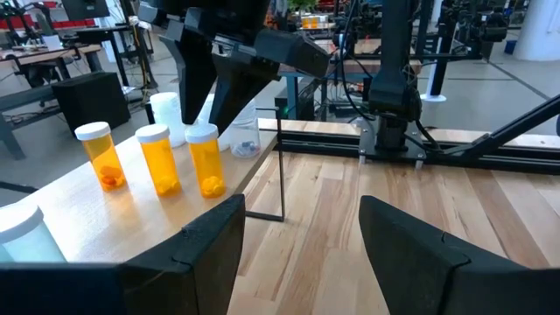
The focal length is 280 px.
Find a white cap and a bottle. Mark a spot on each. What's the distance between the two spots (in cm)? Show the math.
White cap: at (90, 131), depth ≈ 24.2 cm
Bottle: at (152, 135), depth ≈ 22.9 cm
Difference across the image ≈ 6.0 cm
Depth difference = 24.2 − 22.9 = 1.3 cm
Total distance = √(difference across the image² + depth difference²) = √(6.0² + 1.3²) = 6.1 cm
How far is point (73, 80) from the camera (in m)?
2.78
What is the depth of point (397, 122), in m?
0.54
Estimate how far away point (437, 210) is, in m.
0.43
